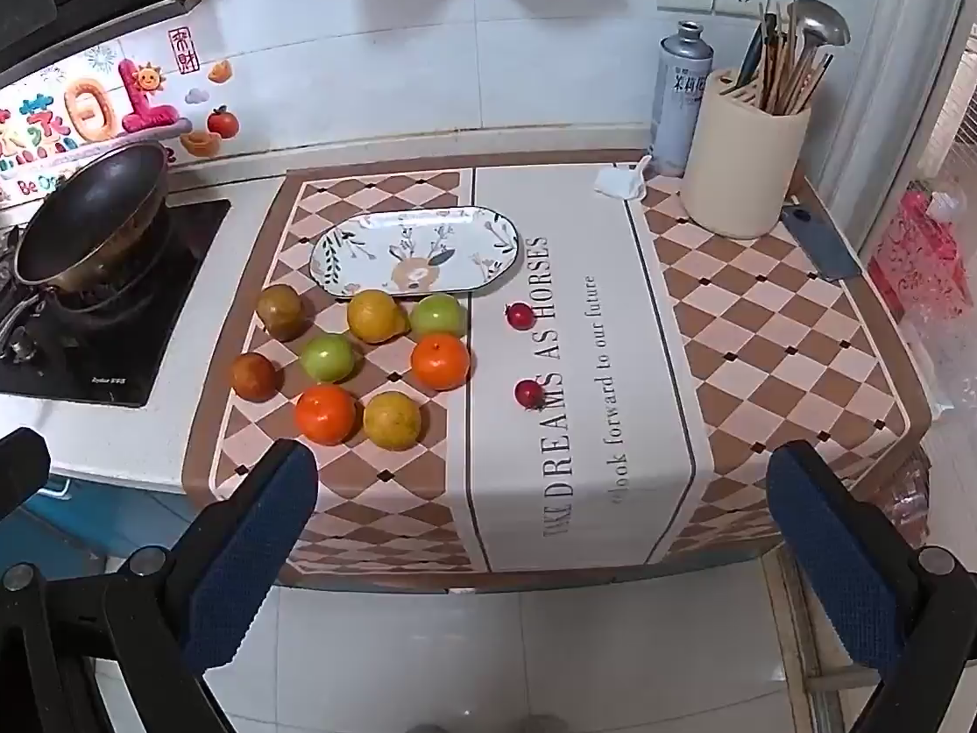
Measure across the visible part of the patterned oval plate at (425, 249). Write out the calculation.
Actual span ≈ 28.3 cm
Edges: (310, 258), (519, 246)
Span in pixels = √((519 − 310)² + (258 − 246)²) = 209 px
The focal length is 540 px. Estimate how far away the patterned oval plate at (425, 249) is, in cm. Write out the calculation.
Depth = focal length × actual span ÷ span in pixels = 540 × 28.3 ÷ 209 = 73.1 cm
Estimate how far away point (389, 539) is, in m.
0.569
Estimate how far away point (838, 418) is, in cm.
54.4
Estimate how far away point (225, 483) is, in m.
0.486
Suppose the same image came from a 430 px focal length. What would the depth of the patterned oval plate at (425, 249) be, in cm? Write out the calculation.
Depth = focal length × actual span ÷ span in pixels = 430 × 28.3 ÷ 209 = 58.2 cm
